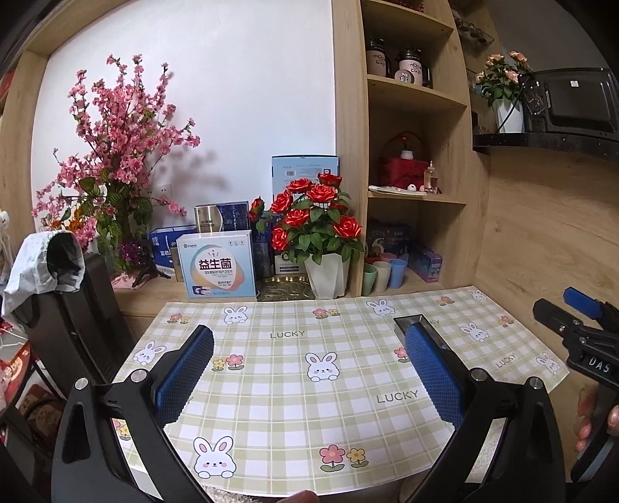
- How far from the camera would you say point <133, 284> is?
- 0.880 m
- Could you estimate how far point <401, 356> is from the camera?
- 0.512 m
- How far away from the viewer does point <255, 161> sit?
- 0.959 m
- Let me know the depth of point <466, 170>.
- 0.690 m
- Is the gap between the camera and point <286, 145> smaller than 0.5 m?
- no
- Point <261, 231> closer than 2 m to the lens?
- yes
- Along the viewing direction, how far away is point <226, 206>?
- 0.842 m
